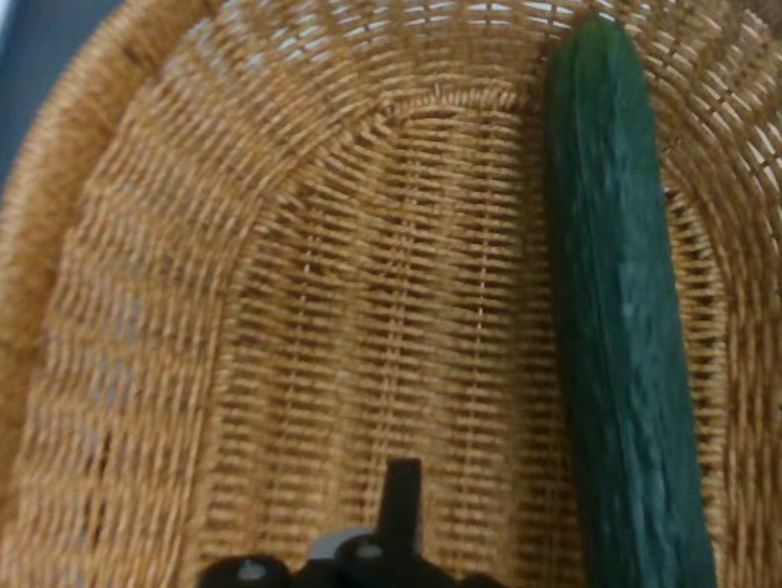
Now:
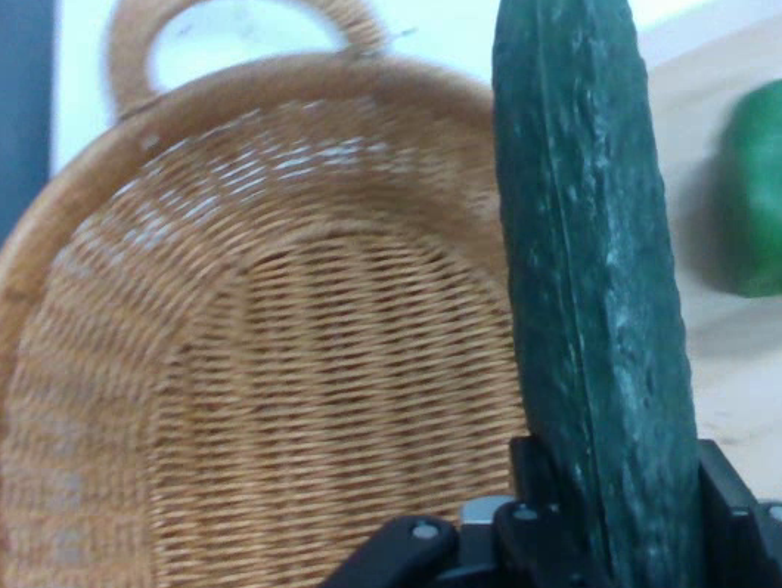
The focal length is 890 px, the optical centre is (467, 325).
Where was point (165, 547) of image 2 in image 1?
[225, 419]
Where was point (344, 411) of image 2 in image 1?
[478, 320]
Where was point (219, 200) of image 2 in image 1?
[390, 27]
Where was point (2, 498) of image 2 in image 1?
[51, 298]
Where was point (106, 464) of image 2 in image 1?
[179, 299]
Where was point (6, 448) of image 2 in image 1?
[72, 238]
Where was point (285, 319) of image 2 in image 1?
[431, 192]
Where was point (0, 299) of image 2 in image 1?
[120, 50]
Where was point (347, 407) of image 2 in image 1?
[483, 316]
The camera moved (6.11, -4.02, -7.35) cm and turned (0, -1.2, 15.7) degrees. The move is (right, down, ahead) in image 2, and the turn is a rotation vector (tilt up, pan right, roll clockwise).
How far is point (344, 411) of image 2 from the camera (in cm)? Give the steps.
Match in image 1: (478, 320)
Lens distortion: small
Without the rotation = (478, 320) rotated by (0, 1.2, -15.7) degrees = (495, 315)
Shift in x = 495 - 344 = 151 px
Pixels from centre = 495 - 467 = 28 px
Depth = (focal length × move right - pixels from centre × move ahead) / shift = (890 × 6.11 - 28 × (-7.35)) / 151 = (5437.9 - (-205.8)) / 151 = 5643.7 / 151 = 37.4 cm
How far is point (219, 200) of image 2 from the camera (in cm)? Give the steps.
Match in image 1: (390, 27)
Lens distortion: small
Without the rotation = (390, 27) rotated by (0, 1.2, -15.7) degrees = (331, 57)
Shift in y = 57 - 200 = -143 px
Pixels from centre = 57 - 325 = -268 px
Depth = (focal length × move down - pixels from centre × move ahead) / shift = (890 × (-4.02) - (-268) × (-7.35)) / (-143) = (-3577.8 - 1969.8) / (-143) = -5547.6 / (-143) = 38.8 cm
